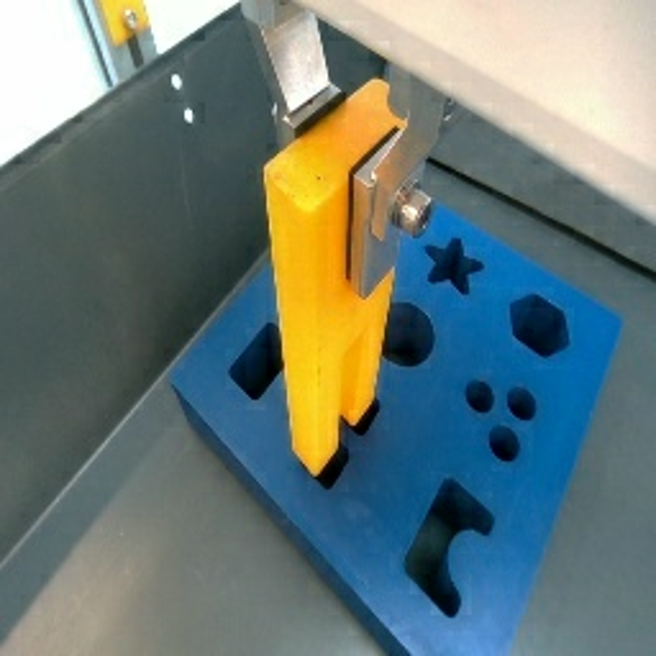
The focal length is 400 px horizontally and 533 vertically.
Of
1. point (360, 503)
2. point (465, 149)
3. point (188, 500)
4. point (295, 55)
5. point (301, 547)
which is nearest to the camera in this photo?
point (295, 55)

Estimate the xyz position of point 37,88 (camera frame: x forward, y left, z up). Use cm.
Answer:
(29.3, 21.0, 13.3)

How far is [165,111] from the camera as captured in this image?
0.285m

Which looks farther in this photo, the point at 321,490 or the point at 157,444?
the point at 157,444

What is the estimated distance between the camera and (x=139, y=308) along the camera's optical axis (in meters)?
0.302

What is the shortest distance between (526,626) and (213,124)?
0.341 meters

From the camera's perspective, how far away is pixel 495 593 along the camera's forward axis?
0.204 meters

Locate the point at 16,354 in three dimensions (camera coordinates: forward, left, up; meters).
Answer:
(0.244, 0.187, -0.013)

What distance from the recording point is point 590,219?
1.237ft

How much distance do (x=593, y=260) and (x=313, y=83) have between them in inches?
14.28

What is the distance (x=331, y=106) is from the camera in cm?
12.5

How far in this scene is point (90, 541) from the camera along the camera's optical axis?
0.876 feet

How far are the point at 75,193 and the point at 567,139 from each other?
273 millimetres

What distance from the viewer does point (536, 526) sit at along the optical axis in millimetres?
219

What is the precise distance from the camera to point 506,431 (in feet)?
0.815

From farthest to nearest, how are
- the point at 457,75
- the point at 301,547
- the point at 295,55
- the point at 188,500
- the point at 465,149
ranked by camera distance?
the point at 465,149, the point at 188,500, the point at 301,547, the point at 295,55, the point at 457,75

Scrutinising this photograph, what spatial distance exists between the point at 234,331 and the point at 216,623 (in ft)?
0.460

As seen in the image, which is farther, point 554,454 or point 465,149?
point 465,149

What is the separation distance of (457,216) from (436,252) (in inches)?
1.35

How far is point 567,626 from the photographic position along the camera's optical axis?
9.43 inches

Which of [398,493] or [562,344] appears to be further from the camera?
[562,344]

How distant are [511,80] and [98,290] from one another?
0.279 meters

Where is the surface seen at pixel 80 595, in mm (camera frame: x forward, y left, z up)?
(252, 153, -128)
